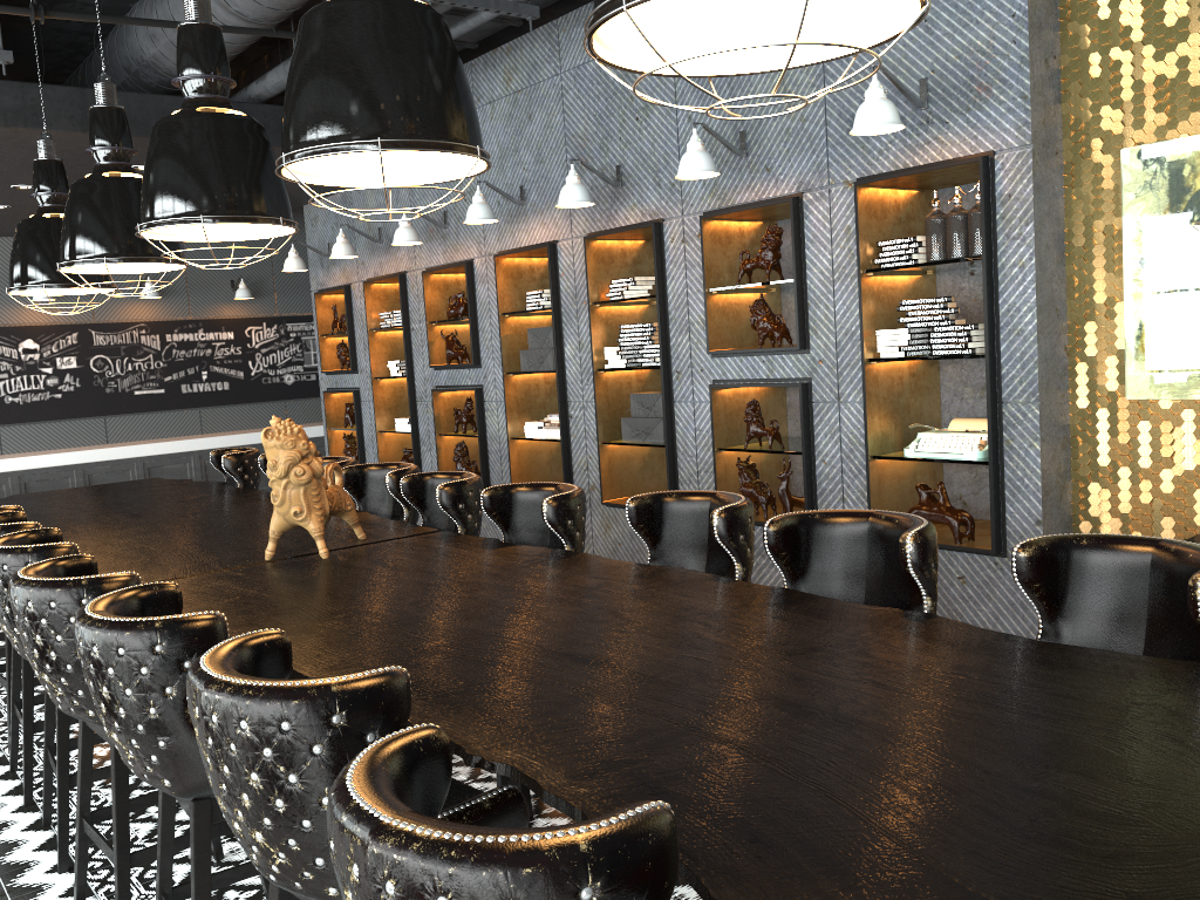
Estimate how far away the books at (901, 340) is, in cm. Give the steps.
Edge pixels: (876, 341), (928, 339)
True size ≈ 26.3 cm
Size in pixels = √((928 − 876)² + (341 − 339)²) = 52 px
Focal length ≈ 1040 px
Depth = focal length × true size ÷ size in pixels = 1040 × 26.3 ÷ 52 = 526.0 cm
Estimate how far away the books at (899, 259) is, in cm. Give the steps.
Edge pixels: (872, 261), (926, 257)
True size ≈ 26.8 cm
Size in pixels = √((926 − 872)² + (261 − 257)²) = 54 px
Depth = focal length × true size ÷ size in pixels = 1040 × 26.8 ÷ 54 = 516.1 cm
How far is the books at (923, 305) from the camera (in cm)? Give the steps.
Edge pixels: (898, 303), (956, 304)
True size ≈ 28.5 cm
Size in pixels = √((956 − 898)² + (304 − 303)²) = 58 px
Depth = focal length × true size ÷ size in pixels = 1040 × 28.5 ÷ 58 = 511.0 cm
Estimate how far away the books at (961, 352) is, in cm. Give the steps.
Edge pixels: (930, 353), (986, 351)
True size ≈ 27.0 cm
Size in pixels = √((986 − 930)² + (353 − 351)²) = 56 px
Depth = focal length × true size ÷ size in pixels = 1040 × 27.0 ÷ 56 = 501.4 cm
